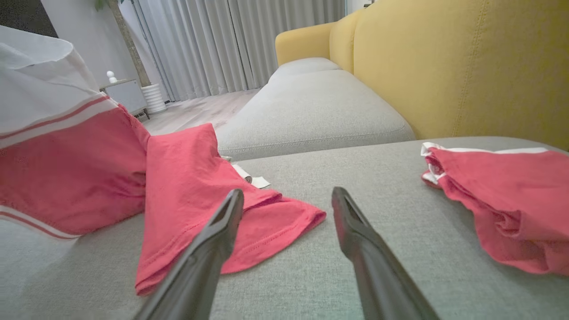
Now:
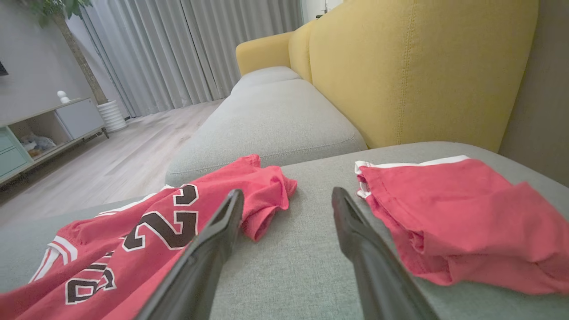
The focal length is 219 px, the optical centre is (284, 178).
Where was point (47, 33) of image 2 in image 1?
[101, 16]
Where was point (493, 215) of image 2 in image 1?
out of view
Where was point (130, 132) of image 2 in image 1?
[169, 115]
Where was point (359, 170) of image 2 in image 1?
[427, 152]
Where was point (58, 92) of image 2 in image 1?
[108, 72]
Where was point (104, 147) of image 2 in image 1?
[145, 126]
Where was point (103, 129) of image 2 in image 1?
[145, 110]
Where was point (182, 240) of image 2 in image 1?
hidden
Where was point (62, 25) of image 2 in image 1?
[115, 9]
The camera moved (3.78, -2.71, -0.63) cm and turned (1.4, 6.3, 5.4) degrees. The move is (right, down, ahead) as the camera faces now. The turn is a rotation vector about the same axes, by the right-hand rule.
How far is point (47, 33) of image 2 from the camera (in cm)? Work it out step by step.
In image 1: (101, 16)
Lens distortion: too large to triangulate
Estimated depth ≈ 226.7 cm
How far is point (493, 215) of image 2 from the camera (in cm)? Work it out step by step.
In image 1: out of view, so can't triangulate
Estimated depth ≈ 16.6 cm
